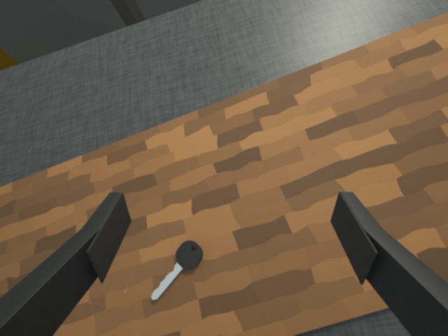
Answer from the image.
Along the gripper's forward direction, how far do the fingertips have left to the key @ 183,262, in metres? 0.03 m from the fingertips.
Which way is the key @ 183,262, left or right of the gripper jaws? Left, that's it.
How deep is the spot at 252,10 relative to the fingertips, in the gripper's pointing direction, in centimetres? About 26 cm.
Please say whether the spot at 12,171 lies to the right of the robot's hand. No
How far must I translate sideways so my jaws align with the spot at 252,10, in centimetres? From here, 3 cm right.
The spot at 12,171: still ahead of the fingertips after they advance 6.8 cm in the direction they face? Yes
